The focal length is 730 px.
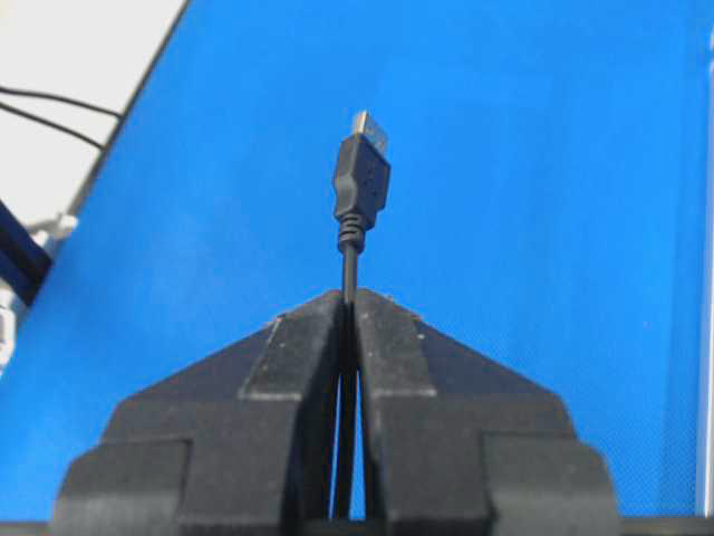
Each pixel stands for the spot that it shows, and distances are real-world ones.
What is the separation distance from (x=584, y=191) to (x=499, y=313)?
0.211ft

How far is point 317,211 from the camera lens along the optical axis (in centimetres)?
28.7

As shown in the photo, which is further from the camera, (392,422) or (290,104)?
(290,104)

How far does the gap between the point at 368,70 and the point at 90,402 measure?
0.597 ft

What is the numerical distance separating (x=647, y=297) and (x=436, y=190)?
0.289ft

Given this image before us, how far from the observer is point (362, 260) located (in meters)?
0.274

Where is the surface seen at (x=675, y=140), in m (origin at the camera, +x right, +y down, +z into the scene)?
(0.130, -0.056, 0.291)

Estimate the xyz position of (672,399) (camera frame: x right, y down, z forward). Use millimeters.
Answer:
(105, 40, 239)

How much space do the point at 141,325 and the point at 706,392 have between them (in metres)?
0.197

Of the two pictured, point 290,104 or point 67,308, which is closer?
point 67,308

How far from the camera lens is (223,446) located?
0.073 metres

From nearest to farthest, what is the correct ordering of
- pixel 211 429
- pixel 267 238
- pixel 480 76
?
pixel 211 429 → pixel 267 238 → pixel 480 76

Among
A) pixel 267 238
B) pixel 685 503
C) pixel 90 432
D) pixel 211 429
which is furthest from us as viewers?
pixel 267 238

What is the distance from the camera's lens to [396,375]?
92 mm

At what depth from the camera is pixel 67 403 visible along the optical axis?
25.3 cm

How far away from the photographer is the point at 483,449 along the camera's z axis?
2.88 inches

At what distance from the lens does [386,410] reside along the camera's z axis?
0.262 feet

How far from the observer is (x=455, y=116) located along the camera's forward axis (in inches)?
12.05

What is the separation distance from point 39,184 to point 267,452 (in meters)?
0.275

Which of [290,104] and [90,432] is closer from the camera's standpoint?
[90,432]

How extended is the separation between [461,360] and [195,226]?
206 millimetres

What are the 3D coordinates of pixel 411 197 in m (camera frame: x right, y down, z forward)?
(0.023, -0.032, 0.287)

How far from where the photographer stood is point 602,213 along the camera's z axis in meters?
0.276
